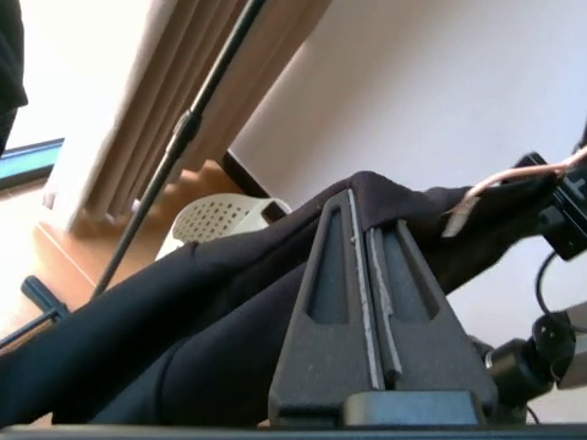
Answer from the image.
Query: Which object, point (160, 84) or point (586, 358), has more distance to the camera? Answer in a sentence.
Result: Point (160, 84) is farther.
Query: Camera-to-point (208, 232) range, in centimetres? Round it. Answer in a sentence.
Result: The depth is 145 cm.
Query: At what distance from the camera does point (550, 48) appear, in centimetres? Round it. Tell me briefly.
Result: 118 cm.
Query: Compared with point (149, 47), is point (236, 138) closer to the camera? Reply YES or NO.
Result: NO
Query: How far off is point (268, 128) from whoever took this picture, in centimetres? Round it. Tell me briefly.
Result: 176 cm or so.
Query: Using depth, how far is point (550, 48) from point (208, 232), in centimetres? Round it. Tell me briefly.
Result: Roughly 129 cm.
